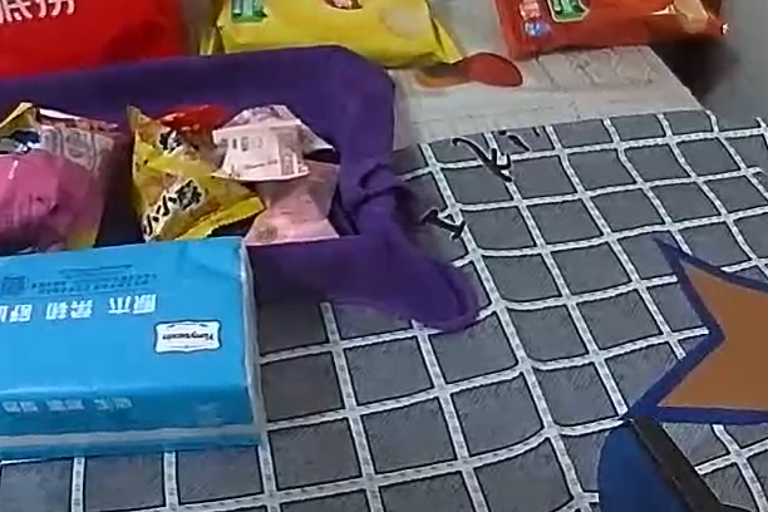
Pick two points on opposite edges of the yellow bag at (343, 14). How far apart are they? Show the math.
Actual size ~ 17.7 cm
Endpoints: (212, 3), (443, 23)
Size in pixels = sqrt((443 - 212)**2 + (23 - 3)**2) = 232 px
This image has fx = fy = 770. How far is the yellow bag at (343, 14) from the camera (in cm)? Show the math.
Distance from the camera = focal length * actual size / size in pixels = 770 * 17.7 / 232 = 58.7 cm
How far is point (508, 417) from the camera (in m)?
0.33
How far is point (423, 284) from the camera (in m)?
0.38
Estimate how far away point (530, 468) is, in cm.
31.2
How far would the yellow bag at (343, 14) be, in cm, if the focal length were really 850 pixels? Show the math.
Distance from the camera = focal length * actual size / size in pixels = 850 * 17.7 / 232 = 64.8 cm
